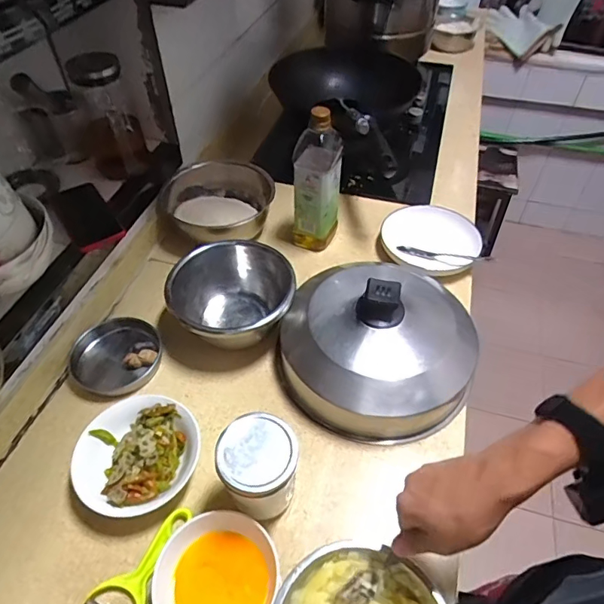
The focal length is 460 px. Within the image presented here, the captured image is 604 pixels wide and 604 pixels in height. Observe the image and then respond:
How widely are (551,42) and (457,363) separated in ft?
5.458

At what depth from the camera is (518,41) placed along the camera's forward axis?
1885 millimetres

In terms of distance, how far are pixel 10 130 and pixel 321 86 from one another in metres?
0.654

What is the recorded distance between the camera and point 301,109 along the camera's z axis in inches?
40.49

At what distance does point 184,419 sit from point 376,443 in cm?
25.9

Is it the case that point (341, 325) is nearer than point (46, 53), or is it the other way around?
point (341, 325)

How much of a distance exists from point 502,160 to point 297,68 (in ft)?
4.257

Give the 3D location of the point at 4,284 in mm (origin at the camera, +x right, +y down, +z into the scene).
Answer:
(-389, -23, 604)

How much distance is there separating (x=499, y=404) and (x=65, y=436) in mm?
1343

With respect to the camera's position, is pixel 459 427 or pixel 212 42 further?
pixel 212 42

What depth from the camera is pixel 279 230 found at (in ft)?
3.142

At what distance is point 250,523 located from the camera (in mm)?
507

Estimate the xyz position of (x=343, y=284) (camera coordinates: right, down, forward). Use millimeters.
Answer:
(65, -27, 714)

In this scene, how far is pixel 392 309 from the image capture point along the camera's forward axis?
0.620 meters

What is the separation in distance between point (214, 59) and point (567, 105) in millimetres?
1511

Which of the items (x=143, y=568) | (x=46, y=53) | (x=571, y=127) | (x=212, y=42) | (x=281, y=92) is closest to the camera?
(x=143, y=568)

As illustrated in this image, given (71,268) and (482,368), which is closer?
(71,268)

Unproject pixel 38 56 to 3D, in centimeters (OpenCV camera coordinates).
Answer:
(-48.4, -44.9, 84.6)

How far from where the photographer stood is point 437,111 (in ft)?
7.047

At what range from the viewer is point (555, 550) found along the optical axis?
29.09 inches

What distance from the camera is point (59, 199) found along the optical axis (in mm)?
828

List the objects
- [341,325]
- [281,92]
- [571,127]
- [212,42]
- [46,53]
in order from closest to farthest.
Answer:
[341,325], [46,53], [281,92], [212,42], [571,127]

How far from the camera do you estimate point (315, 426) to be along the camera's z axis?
64.0cm
